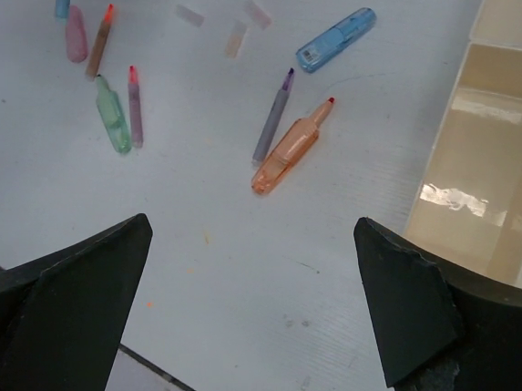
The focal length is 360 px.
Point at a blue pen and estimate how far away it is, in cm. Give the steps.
Pixel: (314, 55)
Opposite edges: (300, 65), (372, 11)
Size in the image = sqrt((372 - 300)^2 + (65 - 11)^2) = 90 px
Actual size: about 8.5 cm
Depth = focal length * actual size / size in the image = 360 * 8.5 / 90 = 34.0 cm
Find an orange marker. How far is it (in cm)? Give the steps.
Pixel: (99, 44)
Opposite edges: (89, 79), (111, 3)
Size in the image = sqrt((111 - 89)^2 + (79 - 3)^2) = 79 px
Actual size: about 10.4 cm
Depth = focal length * actual size / size in the image = 360 * 10.4 / 79 = 47.4 cm
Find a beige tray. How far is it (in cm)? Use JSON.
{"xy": [484, 212], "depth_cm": 29.1}
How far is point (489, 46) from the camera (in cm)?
24.6
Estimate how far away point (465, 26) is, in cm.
32.0
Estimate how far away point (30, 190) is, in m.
0.47
